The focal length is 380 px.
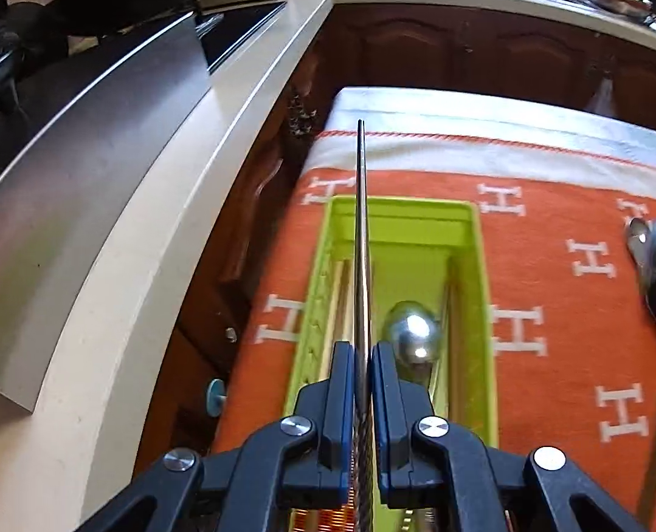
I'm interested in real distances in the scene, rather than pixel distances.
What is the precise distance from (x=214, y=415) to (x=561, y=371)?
11.47 inches

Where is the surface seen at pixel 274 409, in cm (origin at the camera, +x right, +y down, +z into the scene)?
(-3.7, 9.7, 24.0)

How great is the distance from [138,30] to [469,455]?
0.424 m

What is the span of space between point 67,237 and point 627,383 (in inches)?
15.86

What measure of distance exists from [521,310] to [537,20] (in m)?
0.817

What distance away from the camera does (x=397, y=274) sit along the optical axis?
29.7 cm

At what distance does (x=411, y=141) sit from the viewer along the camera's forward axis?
16.28 inches

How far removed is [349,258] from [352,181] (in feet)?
0.340

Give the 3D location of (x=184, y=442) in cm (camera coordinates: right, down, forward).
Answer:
(-11.6, 14.0, 26.0)

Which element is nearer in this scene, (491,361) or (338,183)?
(491,361)

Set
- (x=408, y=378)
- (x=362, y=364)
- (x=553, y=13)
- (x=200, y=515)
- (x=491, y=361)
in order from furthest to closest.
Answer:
1. (x=553, y=13)
2. (x=408, y=378)
3. (x=491, y=361)
4. (x=362, y=364)
5. (x=200, y=515)

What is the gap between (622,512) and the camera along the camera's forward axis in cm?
4.2

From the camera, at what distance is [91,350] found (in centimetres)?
17.1

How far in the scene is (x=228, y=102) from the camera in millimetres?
326

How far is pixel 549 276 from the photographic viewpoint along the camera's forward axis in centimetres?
28.1

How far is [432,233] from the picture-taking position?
30.1 centimetres

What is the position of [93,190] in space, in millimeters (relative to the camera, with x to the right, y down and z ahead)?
(-155, -48, 208)

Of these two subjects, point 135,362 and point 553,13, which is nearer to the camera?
point 135,362

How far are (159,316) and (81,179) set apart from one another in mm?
101

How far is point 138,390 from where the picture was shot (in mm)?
180

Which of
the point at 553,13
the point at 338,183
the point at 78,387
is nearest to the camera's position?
the point at 78,387

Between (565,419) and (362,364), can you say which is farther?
(565,419)

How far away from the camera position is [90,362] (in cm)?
16.6
